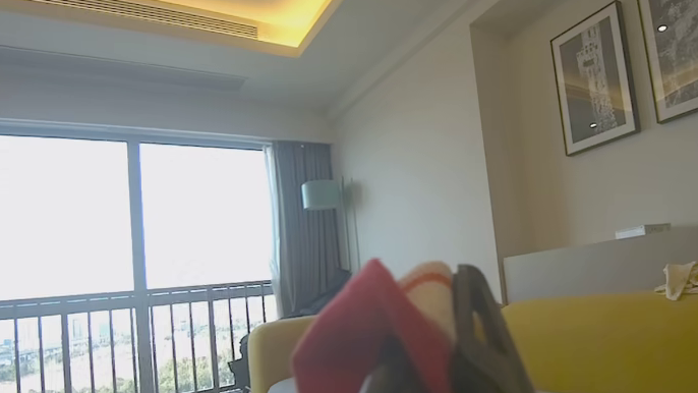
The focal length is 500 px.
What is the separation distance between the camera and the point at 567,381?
155.0cm

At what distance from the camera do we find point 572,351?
5.070 ft

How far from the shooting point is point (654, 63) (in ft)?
5.926

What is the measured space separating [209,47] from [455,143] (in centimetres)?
158.1

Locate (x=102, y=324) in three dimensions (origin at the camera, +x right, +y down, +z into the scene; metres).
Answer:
(-1.502, 0.799, 3.425)

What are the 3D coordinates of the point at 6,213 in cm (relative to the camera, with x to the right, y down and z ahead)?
(-195.9, 10.5, 333.1)

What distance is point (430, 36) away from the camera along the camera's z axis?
2866 millimetres

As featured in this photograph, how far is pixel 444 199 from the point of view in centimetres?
270.2

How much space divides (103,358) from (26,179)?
1.171 m

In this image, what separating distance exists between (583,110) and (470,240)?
0.840 m

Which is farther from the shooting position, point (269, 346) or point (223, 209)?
point (223, 209)

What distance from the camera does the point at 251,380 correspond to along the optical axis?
3.268 meters

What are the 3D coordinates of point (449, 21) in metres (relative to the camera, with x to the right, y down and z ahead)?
(0.541, -0.954, 2.716)

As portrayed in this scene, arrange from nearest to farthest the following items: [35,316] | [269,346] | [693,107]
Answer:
[693,107] → [269,346] → [35,316]

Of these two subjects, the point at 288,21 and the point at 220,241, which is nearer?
the point at 288,21

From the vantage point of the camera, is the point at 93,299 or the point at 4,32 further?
the point at 93,299

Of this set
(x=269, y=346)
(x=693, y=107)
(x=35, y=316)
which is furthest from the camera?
(x=35, y=316)

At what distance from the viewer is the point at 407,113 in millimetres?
3076

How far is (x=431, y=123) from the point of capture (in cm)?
282.7

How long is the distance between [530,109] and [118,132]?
2612 millimetres

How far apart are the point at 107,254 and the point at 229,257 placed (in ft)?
2.345

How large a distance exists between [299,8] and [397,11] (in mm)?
596

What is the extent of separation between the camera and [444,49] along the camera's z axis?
2.759 meters
